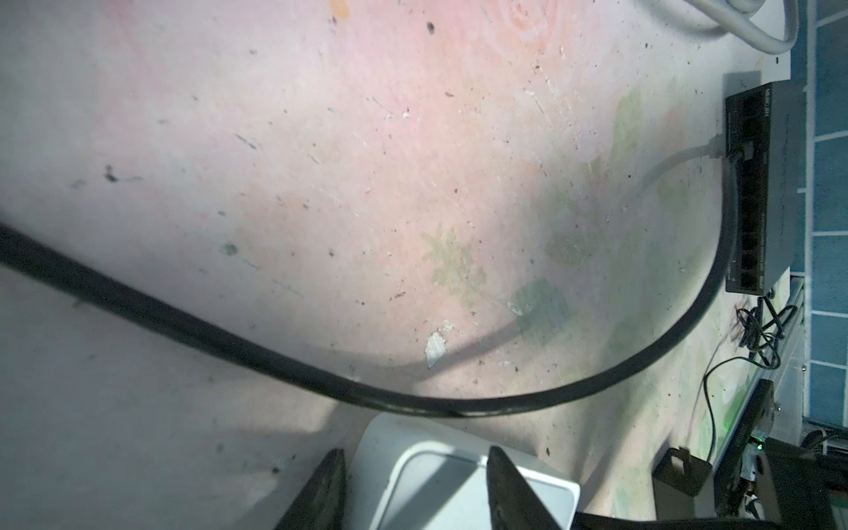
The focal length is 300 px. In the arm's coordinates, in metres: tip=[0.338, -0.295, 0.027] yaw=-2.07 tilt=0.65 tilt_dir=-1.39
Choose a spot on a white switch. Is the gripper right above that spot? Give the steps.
White switch: at (436, 496)
Spot straight below the gripper: (410, 460)
Offset right in the image ≈ 0.006 m
Offset up in the image ≈ -0.009 m
Image right, in the arm's axes = (cos(yaw), sin(yaw)) = (cos(-2.07), sin(-2.07)) = (-0.479, -0.878)
Image up, in the arm's axes = (-sin(yaw), cos(yaw)) = (0.878, -0.479)
Move = offset right × image right + offset up × image up = 0.006 × (-0.479, -0.878) + (-0.009) × (0.878, -0.479) = (-0.011, -0.001) m
Target = tip + move = (0.338, -0.295) + (-0.011, -0.001) = (0.327, -0.296) m
Length of the move = √((-0.011)² + (-0.001)²) = 0.011 m
Lined up (within 0.02 m)? 0.011 < 0.02, so yes
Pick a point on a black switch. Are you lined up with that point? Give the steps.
Black switch: at (756, 192)
Spot straight below the gripper: (410, 460)
Offset right in the image ≈ 0.328 m
Offset up in the image ≈ 0.113 m
Image right, in the arm's axes = (cos(yaw), sin(yaw)) = (cos(-2.07), sin(-2.07)) = (-0.479, -0.878)
Image up, in the arm's axes = (-sin(yaw), cos(yaw)) = (0.878, -0.479)
Move = offset right × image right + offset up × image up = 0.328 × (-0.479, -0.878) + 0.113 × (0.878, -0.479) = (-0.058, -0.342) m
Target = tip + move = (0.338, -0.295) + (-0.058, -0.342) = (0.280, -0.637) m
Length of the move = √((-0.058)² + (-0.342)²) = 0.347 m
Lined up (within 0.02 m)? 0.347 ≥ 0.02, so no
